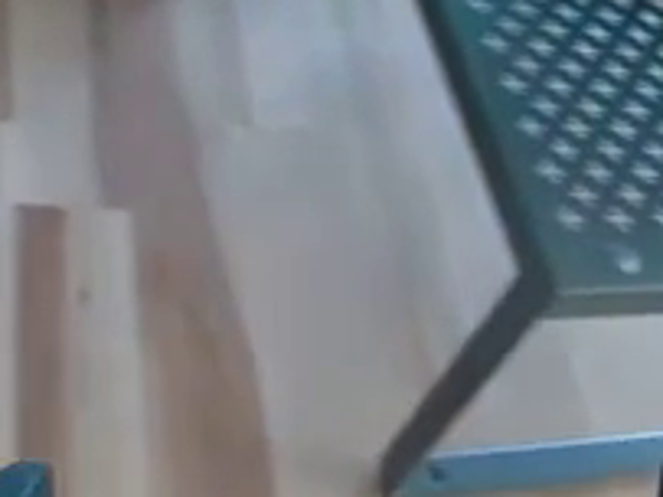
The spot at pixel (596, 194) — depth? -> approx. 29.7 cm
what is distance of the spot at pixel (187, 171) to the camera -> approx. 43.6 cm
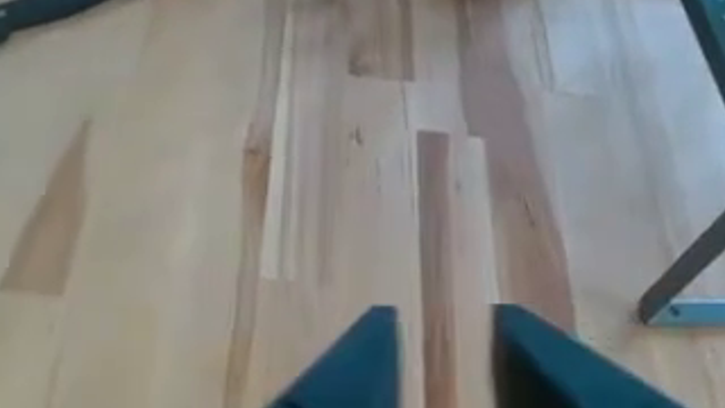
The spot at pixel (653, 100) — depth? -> approx. 51.4 cm
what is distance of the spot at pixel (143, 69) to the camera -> approx. 45.7 cm
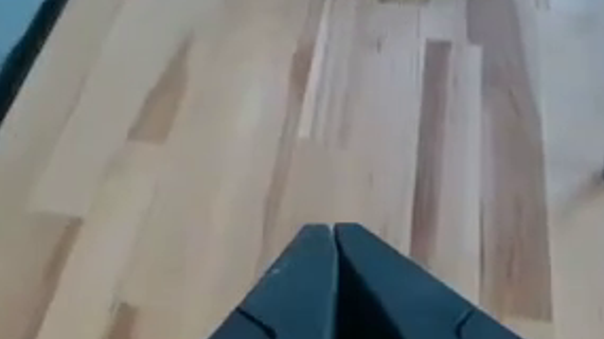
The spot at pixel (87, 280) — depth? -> approx. 44.6 cm
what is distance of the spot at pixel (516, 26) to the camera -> approx. 56.6 cm
